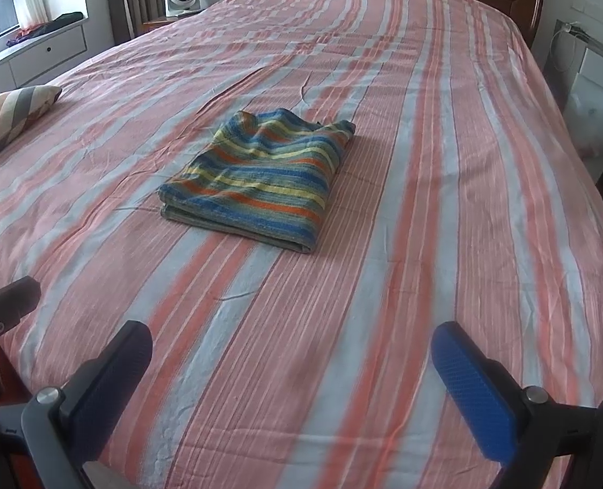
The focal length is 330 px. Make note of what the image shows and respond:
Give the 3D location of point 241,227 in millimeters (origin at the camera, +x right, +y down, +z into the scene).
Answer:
(-60, -17, 327)

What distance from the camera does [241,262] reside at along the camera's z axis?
0.310 m

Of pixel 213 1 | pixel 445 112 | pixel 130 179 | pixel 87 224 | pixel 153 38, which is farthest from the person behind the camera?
pixel 213 1

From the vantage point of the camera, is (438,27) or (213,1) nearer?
(438,27)

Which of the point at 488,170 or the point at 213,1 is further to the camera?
the point at 213,1

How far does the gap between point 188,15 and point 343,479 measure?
225.3 cm

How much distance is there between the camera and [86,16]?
1.467 m

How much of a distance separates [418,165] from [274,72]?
0.418m

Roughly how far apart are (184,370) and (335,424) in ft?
0.407

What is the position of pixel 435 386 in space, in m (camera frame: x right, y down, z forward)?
(0.107, 0.115, 0.231)

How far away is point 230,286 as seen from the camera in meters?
0.291

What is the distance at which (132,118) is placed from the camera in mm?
508

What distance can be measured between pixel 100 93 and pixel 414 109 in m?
0.697

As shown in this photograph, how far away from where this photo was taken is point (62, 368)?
0.767ft

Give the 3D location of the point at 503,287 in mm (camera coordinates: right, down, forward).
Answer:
(216, 48, 304)

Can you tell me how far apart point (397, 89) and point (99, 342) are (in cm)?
69.5

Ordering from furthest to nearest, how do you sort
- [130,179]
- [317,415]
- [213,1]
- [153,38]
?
1. [213,1]
2. [153,38]
3. [130,179]
4. [317,415]

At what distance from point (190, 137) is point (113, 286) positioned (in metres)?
0.273

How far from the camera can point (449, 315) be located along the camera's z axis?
27.9 cm

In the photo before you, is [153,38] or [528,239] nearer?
[528,239]

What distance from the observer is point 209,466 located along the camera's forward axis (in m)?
0.197

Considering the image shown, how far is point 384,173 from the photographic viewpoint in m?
0.419

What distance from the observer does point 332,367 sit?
0.244m
